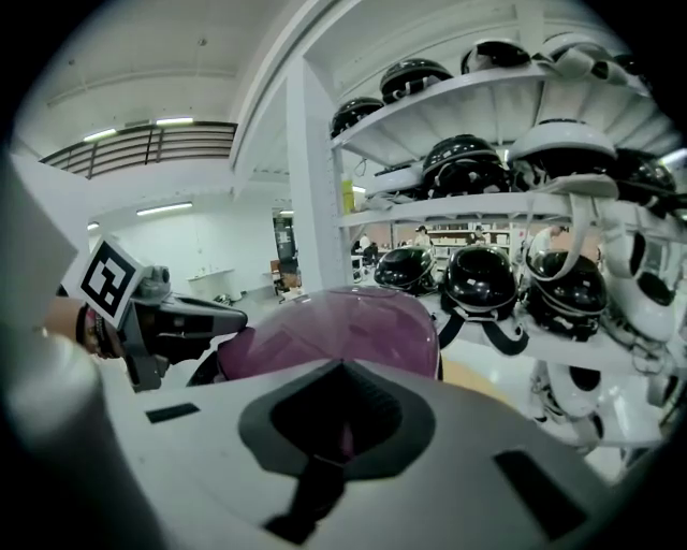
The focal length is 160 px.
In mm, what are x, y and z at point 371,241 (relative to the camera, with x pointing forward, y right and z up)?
(5645, 1007, 1266)

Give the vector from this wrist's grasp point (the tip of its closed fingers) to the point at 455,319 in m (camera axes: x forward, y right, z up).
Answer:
(0.404, 0.413, -0.103)

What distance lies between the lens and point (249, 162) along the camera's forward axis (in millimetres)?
1839

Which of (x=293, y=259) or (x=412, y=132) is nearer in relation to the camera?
(x=412, y=132)

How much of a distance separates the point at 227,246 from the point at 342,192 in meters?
3.69

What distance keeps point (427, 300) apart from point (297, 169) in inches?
37.76

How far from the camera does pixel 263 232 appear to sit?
12.426 feet

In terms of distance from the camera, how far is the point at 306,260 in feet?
2.98

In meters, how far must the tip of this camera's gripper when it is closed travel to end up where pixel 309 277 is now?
0.84

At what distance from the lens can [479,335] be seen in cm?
40.6

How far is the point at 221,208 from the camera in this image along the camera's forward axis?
3.06m

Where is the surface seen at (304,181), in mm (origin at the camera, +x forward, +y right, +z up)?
(760, -205, 498)

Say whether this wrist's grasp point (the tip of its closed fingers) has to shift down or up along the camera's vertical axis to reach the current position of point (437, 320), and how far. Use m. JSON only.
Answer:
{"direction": "down", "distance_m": 0.112}

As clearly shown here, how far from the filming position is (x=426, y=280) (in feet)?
2.62

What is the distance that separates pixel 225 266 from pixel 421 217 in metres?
4.10

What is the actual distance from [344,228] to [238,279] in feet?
12.20

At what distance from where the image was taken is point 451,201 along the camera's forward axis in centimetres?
41.4

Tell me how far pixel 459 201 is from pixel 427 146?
643 millimetres

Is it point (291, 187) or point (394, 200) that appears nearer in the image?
point (394, 200)

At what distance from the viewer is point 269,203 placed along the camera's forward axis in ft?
12.33

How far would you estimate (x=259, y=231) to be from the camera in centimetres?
371.0

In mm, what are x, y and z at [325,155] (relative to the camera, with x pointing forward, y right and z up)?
(742, -95, 647)

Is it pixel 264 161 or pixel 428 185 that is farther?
pixel 264 161

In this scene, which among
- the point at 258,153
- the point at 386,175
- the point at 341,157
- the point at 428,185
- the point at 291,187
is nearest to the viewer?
the point at 428,185

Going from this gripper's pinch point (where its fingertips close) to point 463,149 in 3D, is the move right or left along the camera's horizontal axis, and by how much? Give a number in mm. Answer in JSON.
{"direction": "right", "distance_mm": 367}

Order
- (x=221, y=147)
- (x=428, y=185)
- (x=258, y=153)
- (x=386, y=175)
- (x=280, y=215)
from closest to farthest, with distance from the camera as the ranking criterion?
1. (x=428, y=185)
2. (x=386, y=175)
3. (x=258, y=153)
4. (x=221, y=147)
5. (x=280, y=215)

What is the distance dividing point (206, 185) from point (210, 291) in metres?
2.12
